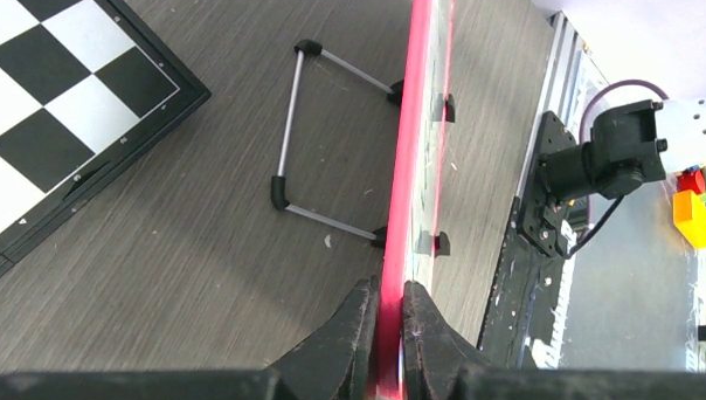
[request] Tell me by how much the spot at pixel (527, 328) is farther from the camera than the spot at pixel (89, 137).
[reply] Roughly 22.5 centimeters.
[request] Does the spot at pixel (101, 211) appear closer to the camera than the spot at pixel (664, 318) in this picture?
[reply] Yes.
[request] What's the depth of the spot at pixel (250, 23) in this frame?
[reply] Roughly 41.7 centimeters.
[request] Distance of the spot at pixel (639, 295) from the lens?
[reply] Roughly 71.8 centimeters.
[request] How far would I have to move to get from the spot at pixel (62, 252) to the spot at pixel (250, 23) in a straight line?
[reply] Roughly 22.3 centimeters.
[request] Length of the straight line joining the spot at pixel (89, 137) and the spot at pixel (664, 318)?
[reply] Roughly 81.7 centimeters.
[request] Is it more than 20 centimeters from the camera to the spot at pixel (62, 252)?
[reply] Yes.
[request] Tell me the distance between the spot at pixel (101, 211) and the spot at pixel (527, 328).
[reply] Roughly 42.7 centimeters.
